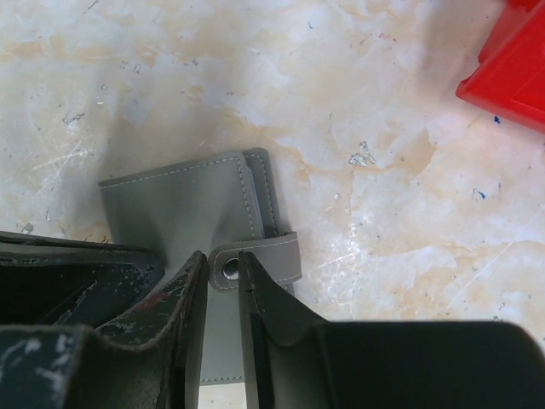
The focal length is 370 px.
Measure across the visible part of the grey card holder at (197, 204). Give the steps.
Physical size ≈ 11.2 cm
Edges: (186, 162), (239, 381)
Size in pixels = √((239 - 186)² + (381 - 162)²) = 225 px
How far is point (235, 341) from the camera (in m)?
0.181
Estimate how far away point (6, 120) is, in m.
0.186
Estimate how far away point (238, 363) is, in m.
0.183
